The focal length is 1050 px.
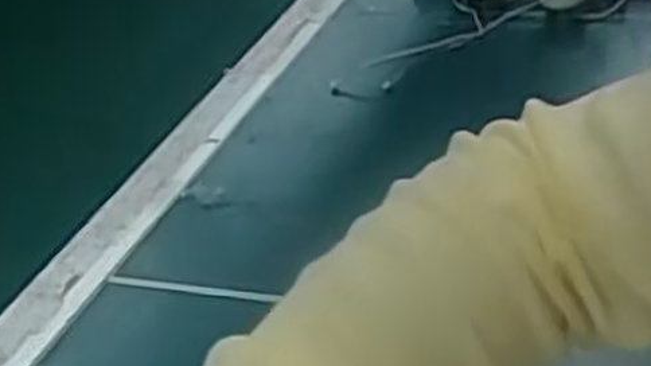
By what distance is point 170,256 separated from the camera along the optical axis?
0.542 metres

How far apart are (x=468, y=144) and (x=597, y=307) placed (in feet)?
0.238

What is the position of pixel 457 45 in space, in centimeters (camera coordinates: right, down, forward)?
(8.7, -9.0, 68.3)

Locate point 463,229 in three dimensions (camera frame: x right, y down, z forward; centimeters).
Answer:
(4.3, 1.4, 32.5)

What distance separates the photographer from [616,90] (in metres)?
0.338

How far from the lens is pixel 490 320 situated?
0.316 m

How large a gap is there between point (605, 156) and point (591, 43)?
0.381 m

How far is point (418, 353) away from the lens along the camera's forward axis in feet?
1.030

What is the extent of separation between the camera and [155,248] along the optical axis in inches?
21.59

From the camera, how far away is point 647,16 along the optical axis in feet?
2.263

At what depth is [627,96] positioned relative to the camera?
332mm

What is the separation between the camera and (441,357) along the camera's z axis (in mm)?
316

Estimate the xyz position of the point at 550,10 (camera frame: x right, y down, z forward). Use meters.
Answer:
(0.151, -0.116, 0.699)

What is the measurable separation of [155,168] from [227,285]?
127mm

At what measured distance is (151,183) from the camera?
0.608m

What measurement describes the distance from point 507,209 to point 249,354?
9.2cm
